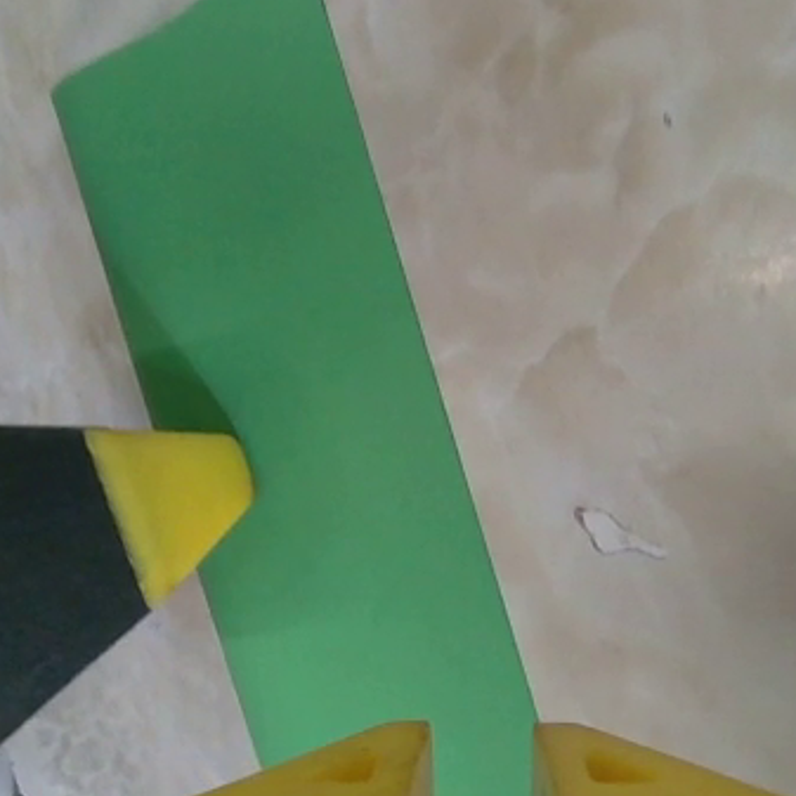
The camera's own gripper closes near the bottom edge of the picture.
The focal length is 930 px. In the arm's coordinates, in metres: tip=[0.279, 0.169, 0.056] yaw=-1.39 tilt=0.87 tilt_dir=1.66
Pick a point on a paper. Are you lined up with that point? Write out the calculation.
Paper: at (315, 433)
Going straight down, the gripper lands at: (753, 600)
Offset right in the picture ≈ -0.106 m
Offset up in the picture ≈ -0.010 m, ignoring height (the point only appears above the landing spot because of the viewpoint)
Picture right, in the arm's axes = (cos(yaw), sin(yaw)) = (cos(-1.39), sin(-1.39)) = (0.180, -0.984)
Picture up, in the arm's axes = (-sin(yaw), cos(yaw)) = (0.984, 0.180)
Move = offset right × picture right + offset up × picture up = -0.106 × (0.180, -0.984) + (-0.010) × (0.984, 0.180) = (-0.029, 0.103) m
Target = tip + move = (0.279, 0.169) + (-0.029, 0.103) = (0.250, 0.272) m
Distance to move = √((-0.029)² + 0.103²) = 0.107 m
Lined up (within 0.02 m)? 0.107 ≥ 0.02, so no
